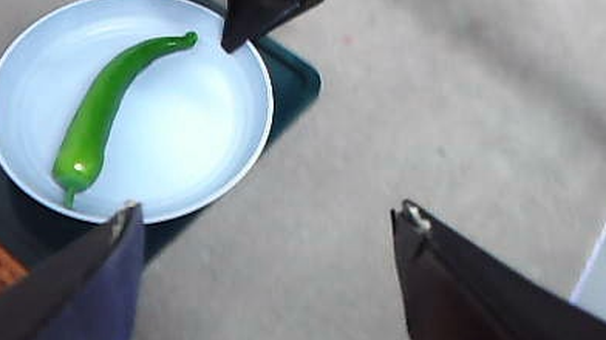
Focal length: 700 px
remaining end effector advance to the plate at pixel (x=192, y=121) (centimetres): 39.5
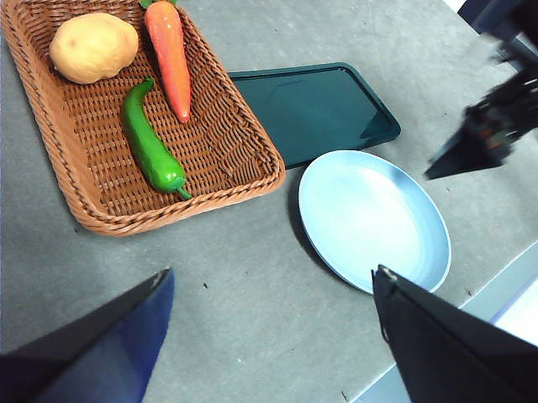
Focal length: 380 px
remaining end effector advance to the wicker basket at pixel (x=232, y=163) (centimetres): 29.5
